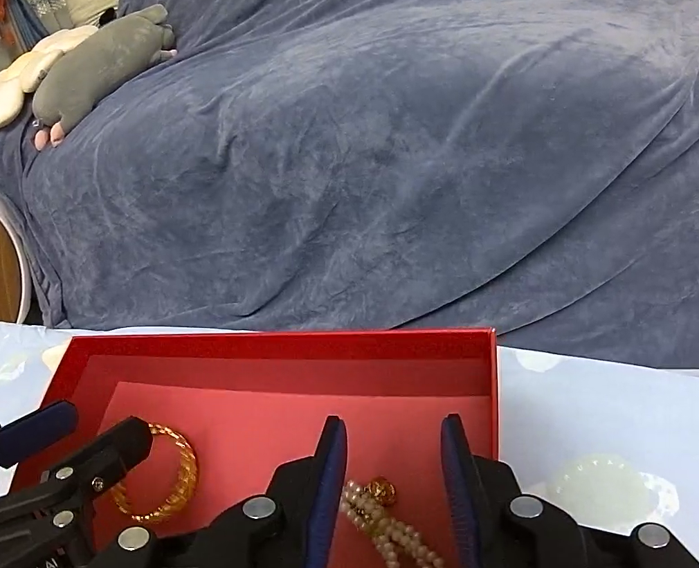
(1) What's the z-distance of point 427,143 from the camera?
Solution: Around 0.536 metres.
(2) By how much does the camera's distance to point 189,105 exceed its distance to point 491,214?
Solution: Around 0.096 metres.
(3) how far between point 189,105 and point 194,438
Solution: Around 0.619 metres.
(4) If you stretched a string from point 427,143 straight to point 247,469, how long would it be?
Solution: Around 0.469 metres.
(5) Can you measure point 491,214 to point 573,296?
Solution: Around 0.170 metres.
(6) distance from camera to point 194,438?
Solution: Around 0.205 metres.
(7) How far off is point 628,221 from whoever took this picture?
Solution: Around 0.488 metres.
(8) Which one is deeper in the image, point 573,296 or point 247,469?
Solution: Point 573,296.
